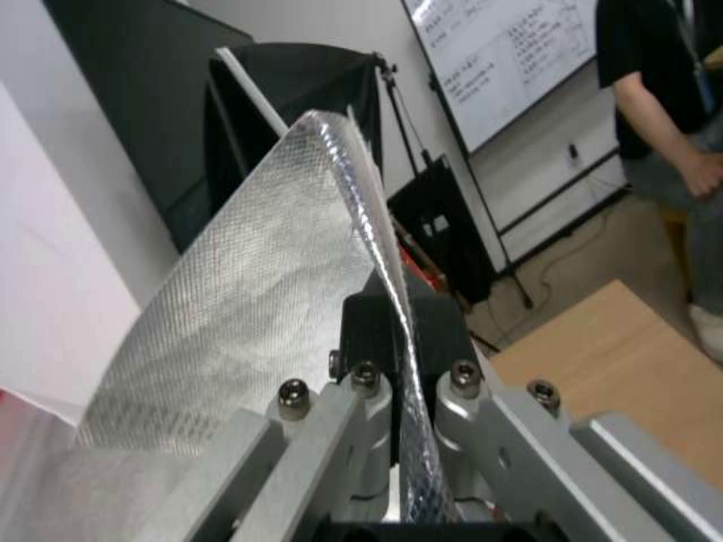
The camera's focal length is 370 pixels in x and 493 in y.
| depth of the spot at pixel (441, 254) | 2.612 m |
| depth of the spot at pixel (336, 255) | 0.169 m |
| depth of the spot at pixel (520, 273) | 2.611 m |
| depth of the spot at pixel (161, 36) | 0.970 m |
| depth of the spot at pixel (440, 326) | 0.111 m |
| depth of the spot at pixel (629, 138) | 1.382 m |
